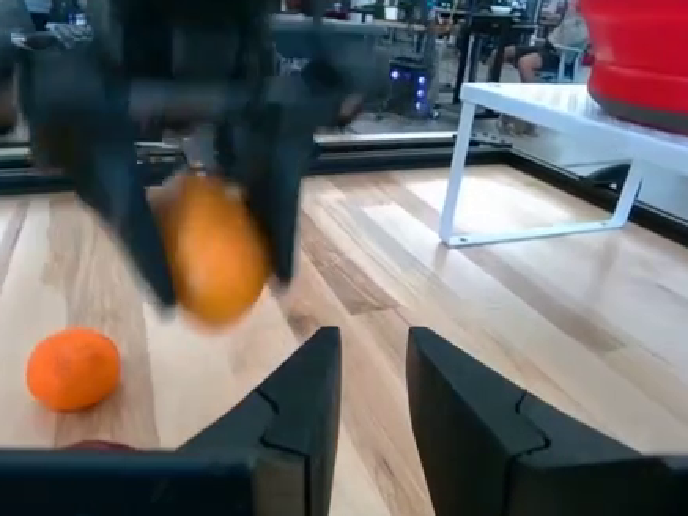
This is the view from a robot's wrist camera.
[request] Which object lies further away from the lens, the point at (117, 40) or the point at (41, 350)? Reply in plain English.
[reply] As for the point at (117, 40) and the point at (41, 350), the farther away is the point at (41, 350).
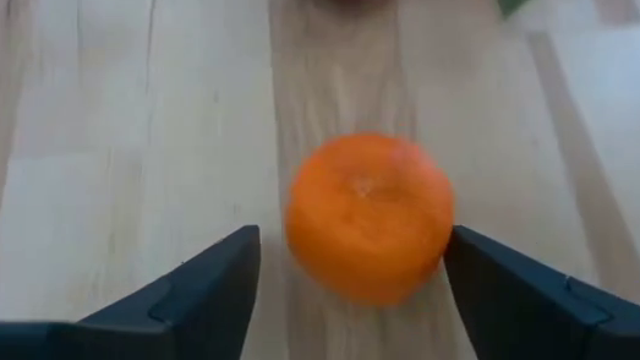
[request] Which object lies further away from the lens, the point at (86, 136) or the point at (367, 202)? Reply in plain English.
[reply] As for the point at (86, 136) and the point at (367, 202), the farther away is the point at (86, 136).
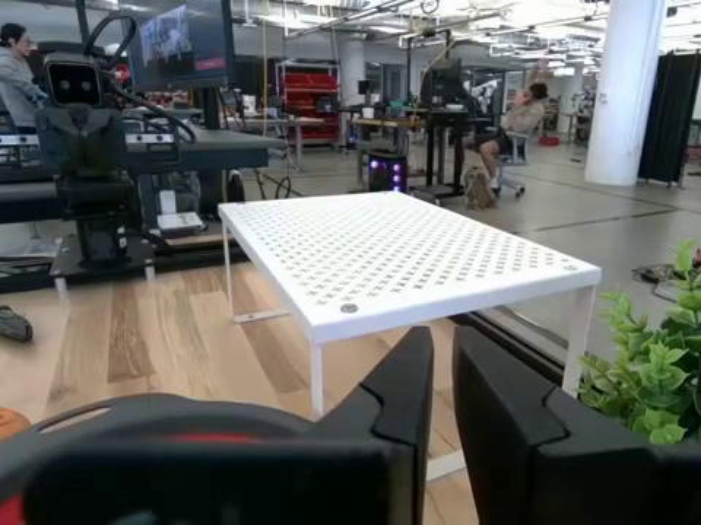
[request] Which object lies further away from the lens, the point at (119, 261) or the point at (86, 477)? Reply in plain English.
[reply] As for the point at (119, 261) and the point at (86, 477), the farther away is the point at (119, 261).
